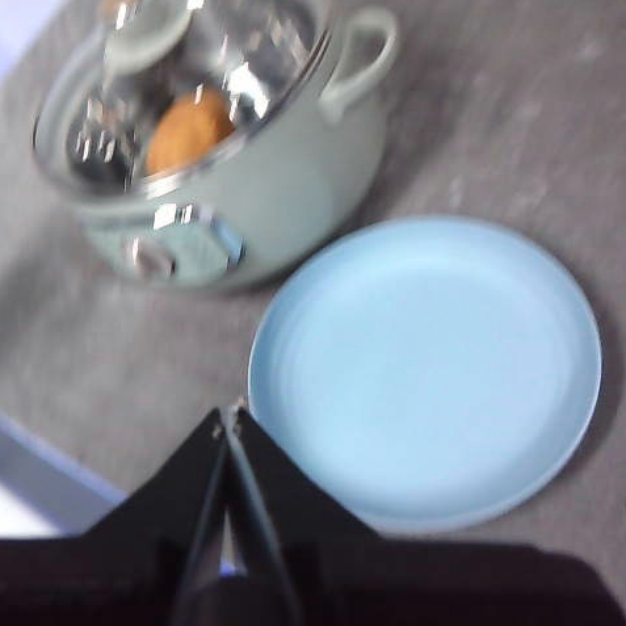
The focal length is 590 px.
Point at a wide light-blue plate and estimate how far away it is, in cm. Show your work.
Location: (425, 362)
Opposite edges: (319, 255), (547, 482)
Apparent span = √((547 - 319)² + (482 - 255)²) = 322 px
Real span ≈ 19.6 cm
Distance = focal length × real span / apparent span = 590 × 19.6 / 322 = 35.9 cm
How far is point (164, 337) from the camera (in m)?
0.477
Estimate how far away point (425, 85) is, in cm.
48.3
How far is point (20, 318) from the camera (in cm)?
57.1
